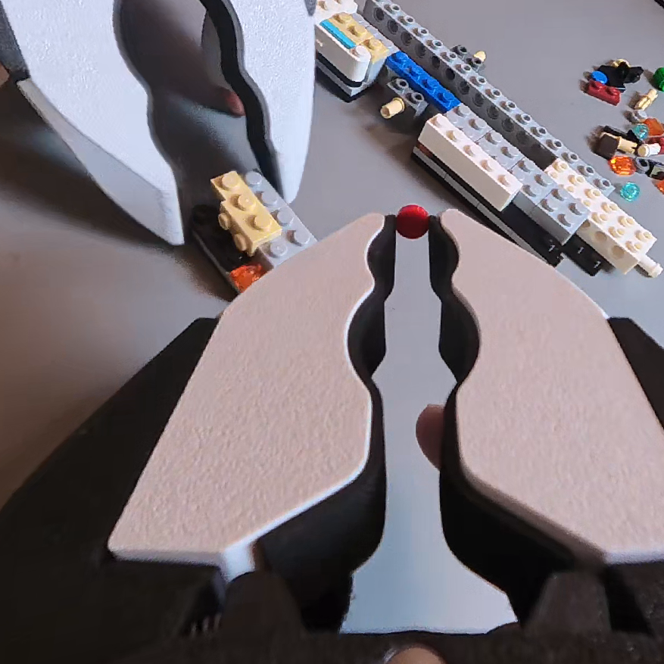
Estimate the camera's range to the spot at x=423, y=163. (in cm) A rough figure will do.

22 centimeters from the camera.

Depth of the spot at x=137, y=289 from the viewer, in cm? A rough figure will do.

The depth is 18 centimeters.

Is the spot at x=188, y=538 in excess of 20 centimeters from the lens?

No.

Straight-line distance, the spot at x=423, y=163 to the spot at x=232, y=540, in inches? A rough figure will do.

Straight line: 7 inches.

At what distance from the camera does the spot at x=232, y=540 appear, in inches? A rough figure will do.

That's 3 inches.

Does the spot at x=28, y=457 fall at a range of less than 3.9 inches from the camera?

No.

